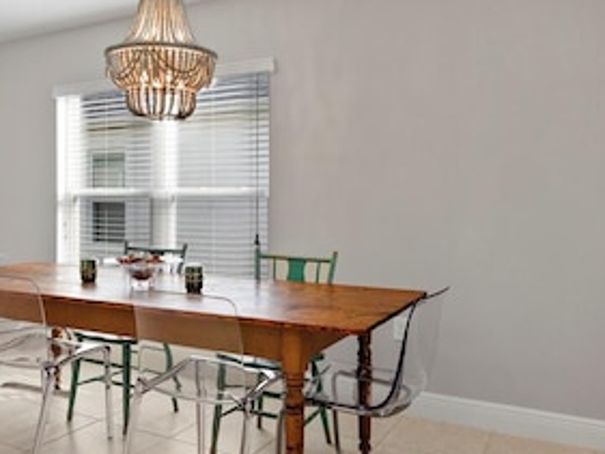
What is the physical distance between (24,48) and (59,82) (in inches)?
20.7

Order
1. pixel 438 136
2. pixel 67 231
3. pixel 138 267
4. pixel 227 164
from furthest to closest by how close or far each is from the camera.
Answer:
pixel 67 231 > pixel 227 164 > pixel 438 136 > pixel 138 267

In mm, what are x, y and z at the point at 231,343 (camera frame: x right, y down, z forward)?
(-268, 429, 2210)

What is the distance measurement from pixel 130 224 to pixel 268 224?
123cm

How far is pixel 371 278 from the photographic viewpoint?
3493mm

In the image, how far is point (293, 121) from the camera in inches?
145

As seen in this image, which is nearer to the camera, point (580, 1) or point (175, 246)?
point (580, 1)

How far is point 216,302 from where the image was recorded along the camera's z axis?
7.78 feet

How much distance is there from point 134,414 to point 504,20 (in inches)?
102

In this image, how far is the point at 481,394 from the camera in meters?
3.24

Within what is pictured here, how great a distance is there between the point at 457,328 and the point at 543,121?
1.15m

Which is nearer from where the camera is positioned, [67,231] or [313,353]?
[313,353]

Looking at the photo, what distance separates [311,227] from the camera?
3.66 meters

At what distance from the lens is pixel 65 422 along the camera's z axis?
3136 mm

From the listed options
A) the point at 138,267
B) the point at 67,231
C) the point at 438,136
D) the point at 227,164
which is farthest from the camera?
the point at 67,231

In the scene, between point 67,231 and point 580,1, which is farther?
point 67,231

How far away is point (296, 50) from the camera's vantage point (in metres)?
3.67

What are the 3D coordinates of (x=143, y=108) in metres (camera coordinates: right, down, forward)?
(-0.64, -0.47, 2.36)

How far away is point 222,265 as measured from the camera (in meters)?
4.04

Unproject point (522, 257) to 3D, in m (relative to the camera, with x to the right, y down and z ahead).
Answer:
(1.11, 0.15, 3.14)

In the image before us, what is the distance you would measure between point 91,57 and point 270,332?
3.24 metres

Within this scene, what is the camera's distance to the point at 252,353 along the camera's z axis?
2158mm

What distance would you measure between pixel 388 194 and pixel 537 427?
4.64 ft
